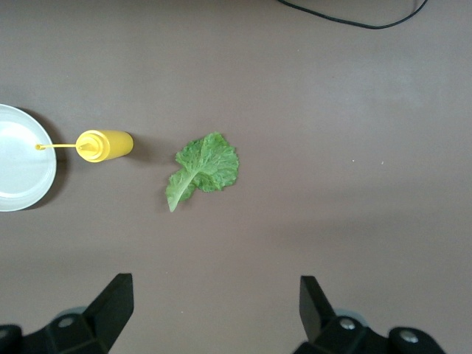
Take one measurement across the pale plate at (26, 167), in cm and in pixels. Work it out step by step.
True size ≈ 17.1 cm
Edges: (28, 115), (28, 206)
Size in the image = 206 − 115 = 91 px
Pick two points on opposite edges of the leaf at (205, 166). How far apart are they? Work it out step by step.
True size ≈ 14.2 cm
Edges: (169, 182), (235, 153)
Size in the image = √((235 − 169)² + (182 − 153)²) = 72 px
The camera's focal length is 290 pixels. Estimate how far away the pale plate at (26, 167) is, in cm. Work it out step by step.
Depth = focal length × true size ÷ size in the image = 290 × 17.1 ÷ 91 = 54.5 cm
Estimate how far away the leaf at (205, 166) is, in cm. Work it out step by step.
Depth = focal length × true size ÷ size in the image = 290 × 14.2 ÷ 72 = 57.2 cm
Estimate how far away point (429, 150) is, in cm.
60.7
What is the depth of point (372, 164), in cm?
60.2
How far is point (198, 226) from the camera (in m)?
0.593
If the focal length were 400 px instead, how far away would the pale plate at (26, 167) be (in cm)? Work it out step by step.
Depth = focal length × true size ÷ size in the image = 400 × 17.1 ÷ 91 = 75.2 cm
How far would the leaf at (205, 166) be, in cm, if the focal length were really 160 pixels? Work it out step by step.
Depth = focal length × true size ÷ size in the image = 160 × 14.2 ÷ 72 = 31.6 cm
